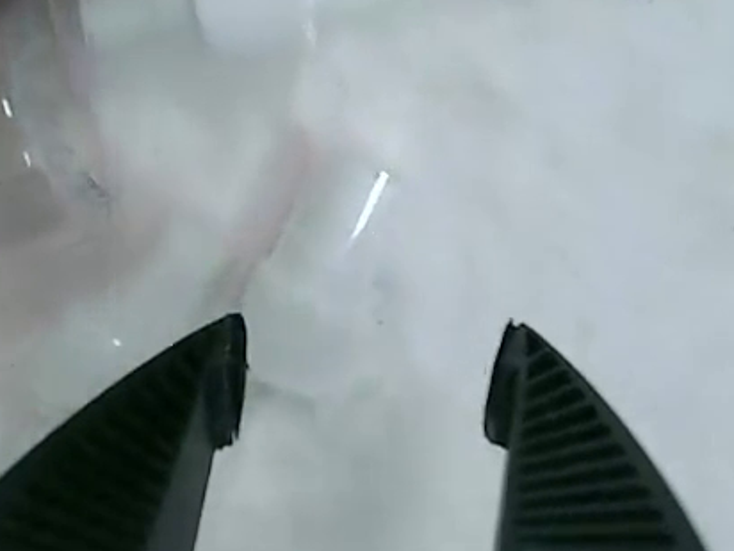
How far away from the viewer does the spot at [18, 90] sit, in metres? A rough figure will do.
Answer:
0.15m or so.
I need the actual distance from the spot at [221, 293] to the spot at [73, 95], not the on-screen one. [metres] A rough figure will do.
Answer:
Close to 0.05m.
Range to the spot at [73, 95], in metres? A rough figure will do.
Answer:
Close to 0.15m.
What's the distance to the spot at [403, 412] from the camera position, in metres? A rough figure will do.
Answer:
Close to 0.17m.
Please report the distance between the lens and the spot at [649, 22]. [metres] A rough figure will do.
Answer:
0.15m from the camera.
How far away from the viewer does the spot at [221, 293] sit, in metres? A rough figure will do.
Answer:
It's roughly 0.16m from the lens.
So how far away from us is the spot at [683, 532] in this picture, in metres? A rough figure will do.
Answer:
Close to 0.09m.
